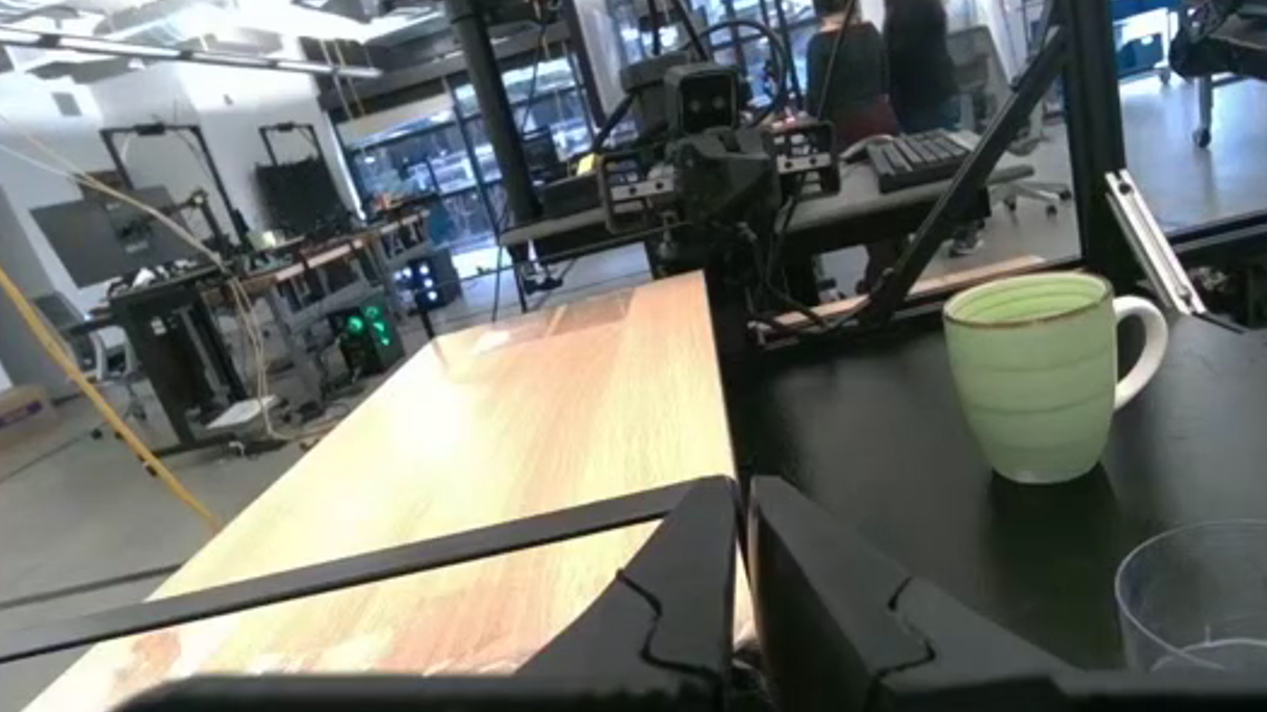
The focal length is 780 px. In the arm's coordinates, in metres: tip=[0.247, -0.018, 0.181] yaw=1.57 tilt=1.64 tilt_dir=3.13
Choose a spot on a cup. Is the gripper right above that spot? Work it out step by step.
Cup: pixel (1031, 324)
Spot straight below the gripper: below the picture
Offset right in the picture ≈ 0.160 m
Offset up in the picture ≈ 0.292 m
Picture right, in the arm's axes = (cos(yaw), sin(yaw)) = (cos(1.57), sin(1.57)) = (0.001, 1.000)
Picture up, in the arm's axes = (-sin(yaw), cos(yaw)) = (-1.000, 0.001)
Move = offset right · picture right + offset up · picture up = 0.160 · (0.001, 1.000) + 0.292 · (-1.000, 0.001) = (-0.292, 0.160) m
Goal = tip + move = (0.247, -0.018) + (-0.292, 0.160) = (-0.045, 0.142) m
Distance to move = √((-0.292)² + 0.160²) = 0.333 m
Lined up (within 0.02 m)? 0.333 ≥ 0.02, so no
